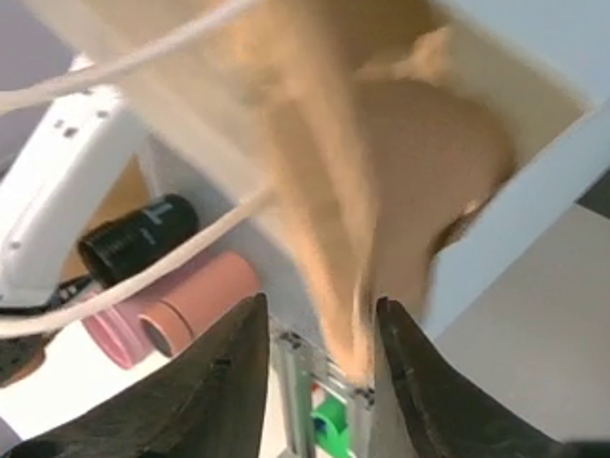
How far away does the point at [534, 289] sit from the point where this was shot? Use a full sentence.
The range from the camera to the point at [534, 289] is 565 millimetres.
How far away does the point at [14, 230] sit from the point where this was shot? Use a full sentence.
The range from the camera to the point at [14, 230] is 513 millimetres.
How far away does the point at [436, 419] sit from the point where this was shot? Use a full sentence.
The range from the camera to the point at [436, 419] is 87 millimetres.
How far away does the point at [506, 447] sit from the point where this was shot? Use a full sentence.
The range from the camera to the point at [506, 447] is 76 millimetres.
How far away does the point at [208, 405] sit from the point where this was shot? Use a full sentence.
The range from the camera to the point at [208, 405] is 93 millimetres.
How far away does the point at [607, 392] sit from the point where this was shot? Use a full sentence.
The range from the camera to the point at [607, 392] is 570 millimetres.
